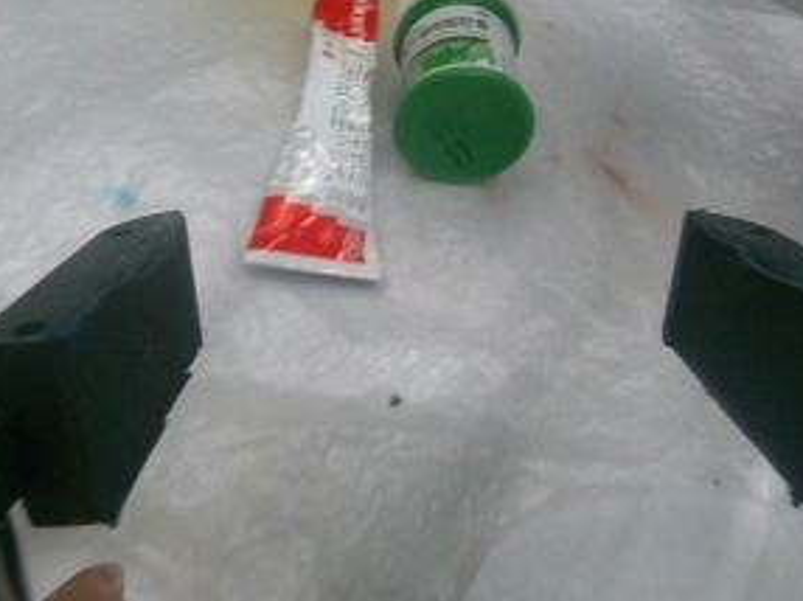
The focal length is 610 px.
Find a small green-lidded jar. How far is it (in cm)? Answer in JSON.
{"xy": [459, 88], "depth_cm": 16.0}
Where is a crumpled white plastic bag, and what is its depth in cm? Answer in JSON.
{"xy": [4, 105], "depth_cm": 17.1}
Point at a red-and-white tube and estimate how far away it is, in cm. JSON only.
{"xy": [324, 147], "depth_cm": 16.8}
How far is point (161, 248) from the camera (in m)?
0.090
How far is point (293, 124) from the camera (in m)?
0.171
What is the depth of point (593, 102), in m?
0.221
